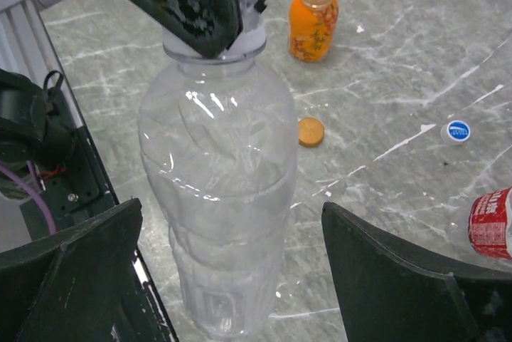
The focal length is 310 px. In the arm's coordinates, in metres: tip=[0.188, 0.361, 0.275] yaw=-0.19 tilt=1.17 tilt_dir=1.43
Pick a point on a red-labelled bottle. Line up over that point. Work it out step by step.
Red-labelled bottle: at (503, 225)
Spot straight below the gripper: (229, 208)
Error right in the picture ~ 0.240 m
Error up in the picture ~ 0.009 m, after correcting for the viewing angle (in raw pixels, the point is below the landing spot)
Picture right, in the arm's axes = (cos(yaw), sin(yaw)) = (cos(-0.19), sin(-0.19)) = (0.982, -0.189)
Picture up, in the arm's axes = (-sin(yaw), cos(yaw)) = (0.189, 0.982)
Move = error right * picture right + error up * picture up = 0.240 * (0.982, -0.189) + 0.009 * (0.189, 0.982) = (0.237, -0.037) m
New position = tip + move = (0.188, 0.361) + (0.237, -0.037) = (0.425, 0.324) m
Distance to move = sqrt(0.237**2 + (-0.037)**2) = 0.240 m
Lined up to begin with (within 0.02 m)? 0.240 >= 0.02, so no
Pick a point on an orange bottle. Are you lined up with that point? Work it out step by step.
Orange bottle: at (311, 33)
Spot straight below the gripper: (229, 208)
Error right in the picture ~ 0.075 m
Error up in the picture ~ 0.262 m
Picture right, in the arm's axes = (cos(yaw), sin(yaw)) = (cos(-0.19), sin(-0.19)) = (0.982, -0.189)
Picture up, in the arm's axes = (-sin(yaw), cos(yaw)) = (0.189, 0.982)
Move = error right * picture right + error up * picture up = 0.075 * (0.982, -0.189) + 0.262 * (0.189, 0.982) = (0.123, 0.243) m
New position = tip + move = (0.188, 0.361) + (0.123, 0.243) = (0.311, 0.604) m
Distance to move = sqrt(0.123**2 + 0.243**2) = 0.272 m
Lined up (within 0.02 m)? 0.272 >= 0.02, so no
